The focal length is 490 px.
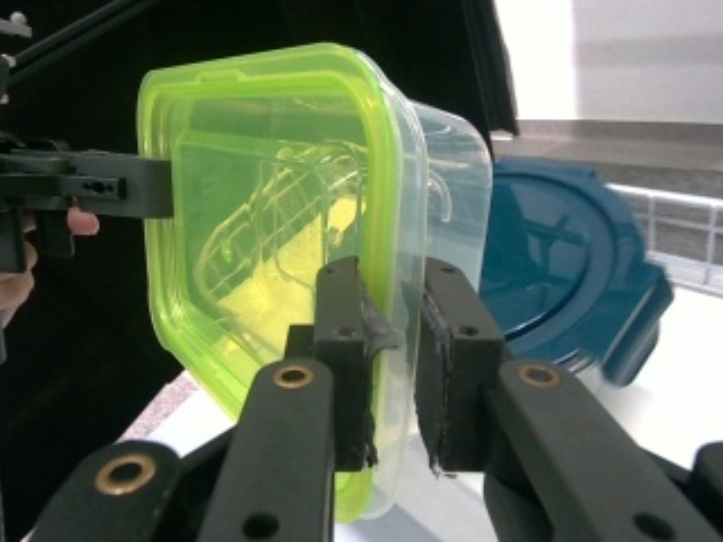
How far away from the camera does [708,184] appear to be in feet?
5.042

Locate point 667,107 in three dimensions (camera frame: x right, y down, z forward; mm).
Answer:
(1037, -557, 1690)

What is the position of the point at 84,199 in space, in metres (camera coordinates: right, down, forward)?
(-0.116, -0.030, 0.201)

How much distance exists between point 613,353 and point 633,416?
26.9cm

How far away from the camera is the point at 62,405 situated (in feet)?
3.887

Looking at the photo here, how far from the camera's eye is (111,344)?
1215mm

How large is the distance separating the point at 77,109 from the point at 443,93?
93.7 centimetres

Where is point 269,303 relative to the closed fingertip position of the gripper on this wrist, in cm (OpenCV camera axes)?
(-4.5, 0.8, 9.8)

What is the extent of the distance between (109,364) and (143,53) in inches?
29.80

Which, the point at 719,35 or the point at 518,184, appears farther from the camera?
the point at 719,35

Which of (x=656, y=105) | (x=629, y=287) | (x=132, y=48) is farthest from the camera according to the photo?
(x=656, y=105)

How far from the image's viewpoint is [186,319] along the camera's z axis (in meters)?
0.249

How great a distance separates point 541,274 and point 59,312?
3.917ft

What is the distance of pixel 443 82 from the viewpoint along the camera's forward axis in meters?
1.384

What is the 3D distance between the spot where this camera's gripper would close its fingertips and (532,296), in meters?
0.110

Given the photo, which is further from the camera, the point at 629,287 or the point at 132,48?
the point at 132,48

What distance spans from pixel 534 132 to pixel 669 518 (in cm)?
219.1

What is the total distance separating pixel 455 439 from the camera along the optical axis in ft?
0.255

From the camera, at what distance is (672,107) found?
1684 millimetres

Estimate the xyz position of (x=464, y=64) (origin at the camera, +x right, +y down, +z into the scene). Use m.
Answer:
(0.272, -0.550, 1.310)

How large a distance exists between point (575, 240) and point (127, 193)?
0.624 feet

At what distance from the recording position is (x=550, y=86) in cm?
189.2

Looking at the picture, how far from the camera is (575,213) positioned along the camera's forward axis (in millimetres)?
223

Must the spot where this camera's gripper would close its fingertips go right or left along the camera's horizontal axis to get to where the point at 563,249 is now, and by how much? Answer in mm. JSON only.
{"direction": "right", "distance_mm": 81}

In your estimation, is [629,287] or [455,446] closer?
[455,446]

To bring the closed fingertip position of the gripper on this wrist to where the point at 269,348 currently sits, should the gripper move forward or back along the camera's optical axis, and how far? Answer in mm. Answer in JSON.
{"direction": "forward", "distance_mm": 104}

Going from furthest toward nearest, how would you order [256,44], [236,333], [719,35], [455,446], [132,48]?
[719,35] > [256,44] > [132,48] > [236,333] > [455,446]
